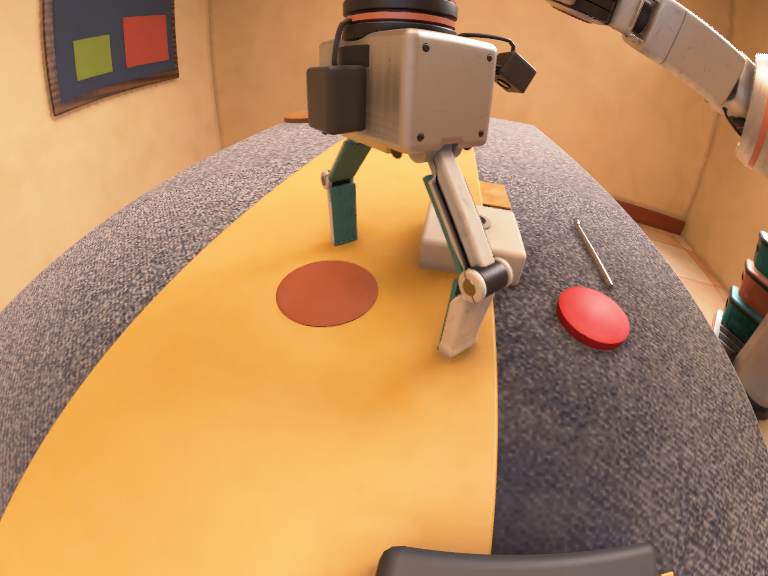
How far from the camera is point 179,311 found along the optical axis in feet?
0.735

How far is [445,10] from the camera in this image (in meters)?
0.119

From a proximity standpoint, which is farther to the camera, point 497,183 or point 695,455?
point 497,183

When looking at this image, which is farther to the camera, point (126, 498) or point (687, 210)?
point (687, 210)

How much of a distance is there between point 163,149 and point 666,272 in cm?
301.6

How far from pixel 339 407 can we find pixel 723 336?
3.088 feet

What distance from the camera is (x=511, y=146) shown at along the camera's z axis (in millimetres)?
706

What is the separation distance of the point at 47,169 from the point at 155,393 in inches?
88.04

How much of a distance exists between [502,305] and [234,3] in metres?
3.313

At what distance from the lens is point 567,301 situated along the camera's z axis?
24.0cm

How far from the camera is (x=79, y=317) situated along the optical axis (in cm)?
21.8

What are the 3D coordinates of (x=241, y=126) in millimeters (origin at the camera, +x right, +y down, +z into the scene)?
(-1363, -1545, 2655)

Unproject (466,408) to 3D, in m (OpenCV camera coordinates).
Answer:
(0.046, 0.068, 0.171)

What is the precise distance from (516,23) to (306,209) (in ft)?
8.286

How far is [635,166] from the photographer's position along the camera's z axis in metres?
2.097

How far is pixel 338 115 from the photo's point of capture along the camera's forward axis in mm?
143

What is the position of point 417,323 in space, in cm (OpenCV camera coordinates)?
(2.3, 2.5, 22.4)

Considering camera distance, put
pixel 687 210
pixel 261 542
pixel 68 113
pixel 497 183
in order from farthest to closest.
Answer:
pixel 687 210 → pixel 68 113 → pixel 497 183 → pixel 261 542

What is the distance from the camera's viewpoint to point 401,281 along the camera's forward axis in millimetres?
260

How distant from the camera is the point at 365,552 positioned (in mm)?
110

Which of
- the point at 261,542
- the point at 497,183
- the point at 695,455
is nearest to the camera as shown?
the point at 261,542

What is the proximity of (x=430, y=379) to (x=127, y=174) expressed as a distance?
2658mm
